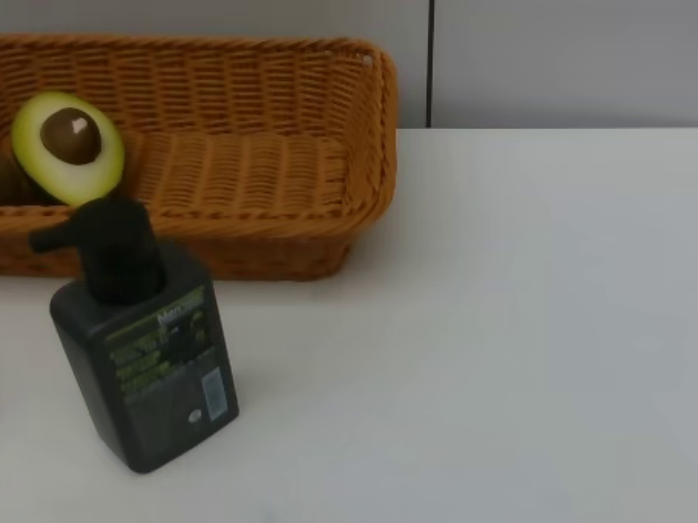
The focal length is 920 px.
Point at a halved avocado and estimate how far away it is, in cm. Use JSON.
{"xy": [68, 143], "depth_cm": 55.7}
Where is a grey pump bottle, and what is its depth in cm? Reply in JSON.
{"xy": [146, 358], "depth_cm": 40.7}
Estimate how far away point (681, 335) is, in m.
0.53
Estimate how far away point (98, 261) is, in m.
0.37
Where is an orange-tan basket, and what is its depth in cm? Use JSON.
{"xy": [267, 244], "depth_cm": 51.3}
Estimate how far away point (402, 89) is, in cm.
67.7
